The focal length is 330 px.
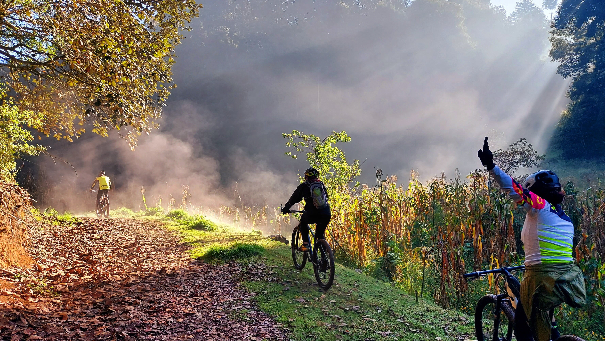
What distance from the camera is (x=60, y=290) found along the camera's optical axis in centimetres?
518

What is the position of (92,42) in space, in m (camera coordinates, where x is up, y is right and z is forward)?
(2.16, -3.54, 5.75)

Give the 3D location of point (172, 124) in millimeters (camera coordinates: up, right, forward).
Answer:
(5784, -16388, 42847)

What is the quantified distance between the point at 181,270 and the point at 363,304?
12.0ft

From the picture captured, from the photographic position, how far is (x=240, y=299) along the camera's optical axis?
5.38m

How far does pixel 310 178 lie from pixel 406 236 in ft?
10.4

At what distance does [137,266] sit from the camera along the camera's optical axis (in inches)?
268

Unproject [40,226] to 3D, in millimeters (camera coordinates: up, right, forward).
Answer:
(-1285, -6045, 8006)

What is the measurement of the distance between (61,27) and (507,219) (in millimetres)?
8144

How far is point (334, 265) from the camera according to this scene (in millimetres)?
6472

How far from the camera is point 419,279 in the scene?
6.89 meters

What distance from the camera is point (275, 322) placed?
180 inches

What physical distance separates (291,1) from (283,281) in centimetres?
7575

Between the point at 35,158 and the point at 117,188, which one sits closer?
the point at 35,158

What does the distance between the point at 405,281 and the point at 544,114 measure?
57188 mm

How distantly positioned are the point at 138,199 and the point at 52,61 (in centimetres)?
2125

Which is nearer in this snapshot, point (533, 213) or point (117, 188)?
point (533, 213)

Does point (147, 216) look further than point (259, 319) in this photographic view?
Yes

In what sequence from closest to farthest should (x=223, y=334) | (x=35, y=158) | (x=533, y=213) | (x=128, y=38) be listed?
(x=533, y=213) → (x=223, y=334) → (x=128, y=38) → (x=35, y=158)

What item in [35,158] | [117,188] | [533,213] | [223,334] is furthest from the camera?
[117,188]

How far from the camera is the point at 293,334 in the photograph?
4223 millimetres

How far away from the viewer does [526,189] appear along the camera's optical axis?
2.76 m

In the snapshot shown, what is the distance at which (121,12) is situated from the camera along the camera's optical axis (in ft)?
20.8
